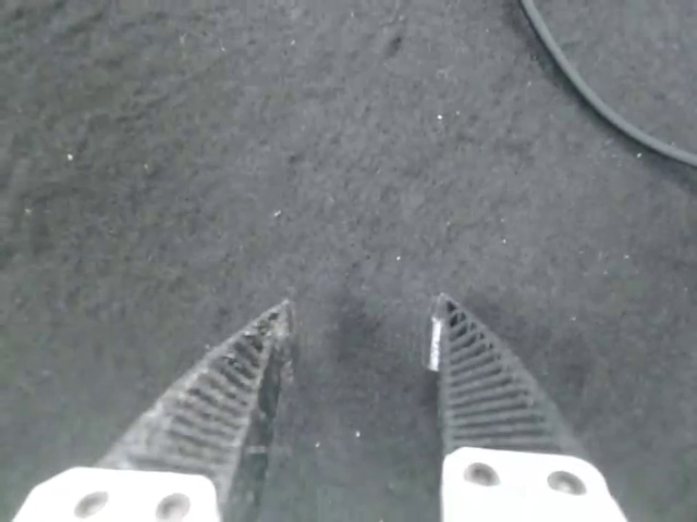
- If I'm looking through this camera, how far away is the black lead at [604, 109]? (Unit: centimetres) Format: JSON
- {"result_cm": 13.9}
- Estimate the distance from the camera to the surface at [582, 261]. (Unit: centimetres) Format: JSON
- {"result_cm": 14.0}
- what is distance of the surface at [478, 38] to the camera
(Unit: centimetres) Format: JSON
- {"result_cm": 14.0}
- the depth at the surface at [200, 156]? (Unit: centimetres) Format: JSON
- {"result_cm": 13.9}
